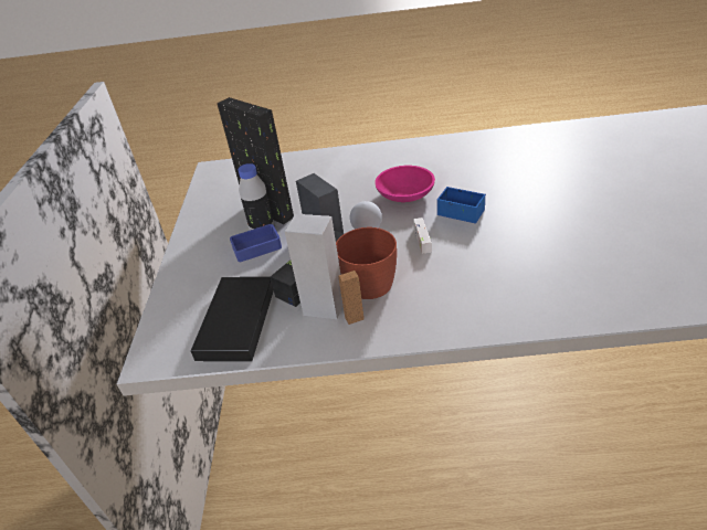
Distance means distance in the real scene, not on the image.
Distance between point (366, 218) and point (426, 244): 11.5 cm
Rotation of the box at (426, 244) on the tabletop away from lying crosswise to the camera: 84 deg
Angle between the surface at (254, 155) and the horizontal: 90 deg
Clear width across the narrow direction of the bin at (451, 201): 4.2 cm
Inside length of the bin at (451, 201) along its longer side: 6.9 cm
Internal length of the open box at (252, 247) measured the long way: 7.5 cm
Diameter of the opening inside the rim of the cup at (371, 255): 9.0 cm
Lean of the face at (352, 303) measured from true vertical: 0 deg
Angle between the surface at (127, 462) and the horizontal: 90 deg
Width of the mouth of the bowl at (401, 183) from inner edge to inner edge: 10.5 cm
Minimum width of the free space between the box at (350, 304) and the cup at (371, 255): 1.9 cm
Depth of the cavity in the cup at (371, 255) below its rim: 7.5 cm
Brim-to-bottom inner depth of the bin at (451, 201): 3.1 cm
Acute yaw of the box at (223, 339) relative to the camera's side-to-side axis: 85 deg
